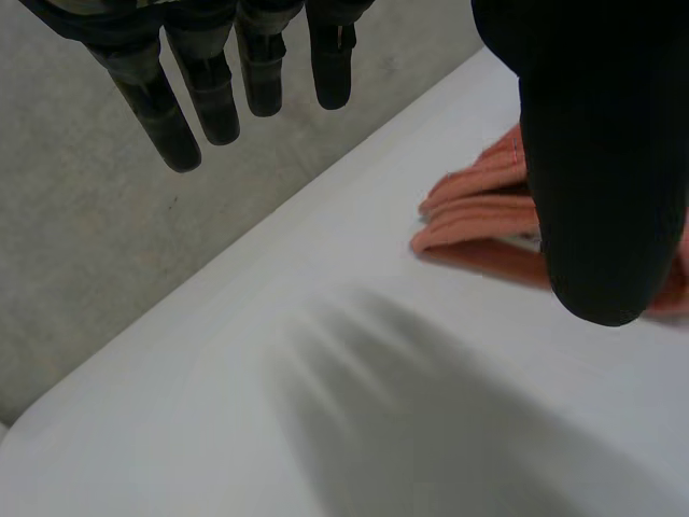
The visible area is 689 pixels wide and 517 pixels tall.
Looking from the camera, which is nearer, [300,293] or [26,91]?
[300,293]

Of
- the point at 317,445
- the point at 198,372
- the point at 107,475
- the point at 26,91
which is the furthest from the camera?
the point at 26,91

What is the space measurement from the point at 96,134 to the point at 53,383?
35.6cm

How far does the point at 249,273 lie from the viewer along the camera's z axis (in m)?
0.519

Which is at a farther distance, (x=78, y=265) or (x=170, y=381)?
(x=78, y=265)

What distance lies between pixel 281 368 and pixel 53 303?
0.436 m

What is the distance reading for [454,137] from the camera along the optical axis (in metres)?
0.480

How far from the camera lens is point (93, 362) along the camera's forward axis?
0.582 metres

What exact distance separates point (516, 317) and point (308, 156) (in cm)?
51.9

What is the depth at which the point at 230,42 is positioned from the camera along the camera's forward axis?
607mm

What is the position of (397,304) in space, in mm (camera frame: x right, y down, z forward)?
(38, 30, 305)

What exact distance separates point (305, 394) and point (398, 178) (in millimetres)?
284

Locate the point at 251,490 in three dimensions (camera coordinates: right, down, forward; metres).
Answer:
(-0.054, 0.130, 0.239)

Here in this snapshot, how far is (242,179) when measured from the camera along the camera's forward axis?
65.2cm

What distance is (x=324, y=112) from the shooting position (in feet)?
2.248

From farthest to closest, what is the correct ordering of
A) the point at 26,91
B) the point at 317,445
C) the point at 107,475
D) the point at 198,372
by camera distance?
the point at 26,91 > the point at 198,372 > the point at 107,475 > the point at 317,445

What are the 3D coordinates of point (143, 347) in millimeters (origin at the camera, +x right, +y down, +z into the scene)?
(-251, 106, 522)

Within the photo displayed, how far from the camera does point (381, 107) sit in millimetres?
726

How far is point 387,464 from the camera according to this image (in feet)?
0.681

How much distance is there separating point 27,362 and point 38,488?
27.0 centimetres

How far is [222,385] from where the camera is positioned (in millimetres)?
349

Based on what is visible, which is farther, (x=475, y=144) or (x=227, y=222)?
(x=227, y=222)

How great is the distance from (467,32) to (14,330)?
86.8 cm
